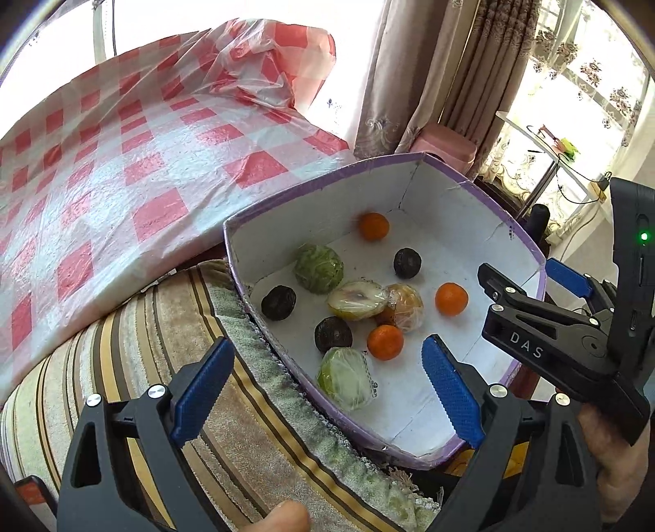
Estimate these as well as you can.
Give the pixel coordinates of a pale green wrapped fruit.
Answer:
<346, 379>
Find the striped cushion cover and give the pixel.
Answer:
<254, 409>
